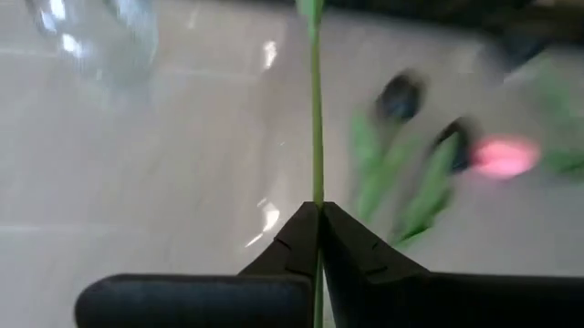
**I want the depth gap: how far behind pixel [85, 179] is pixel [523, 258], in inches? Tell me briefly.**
Roughly 1.6 in.

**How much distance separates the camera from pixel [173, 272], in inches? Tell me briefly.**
That's 7.5 in.

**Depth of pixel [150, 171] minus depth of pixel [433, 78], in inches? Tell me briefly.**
Looks like -3.5 in.

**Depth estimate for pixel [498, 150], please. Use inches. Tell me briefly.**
Estimated at 10.1 in.

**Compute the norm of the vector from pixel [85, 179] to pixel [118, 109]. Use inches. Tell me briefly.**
I'd say 2.3 in.

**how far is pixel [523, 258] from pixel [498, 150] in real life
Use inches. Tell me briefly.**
It comes to 3.6 in.

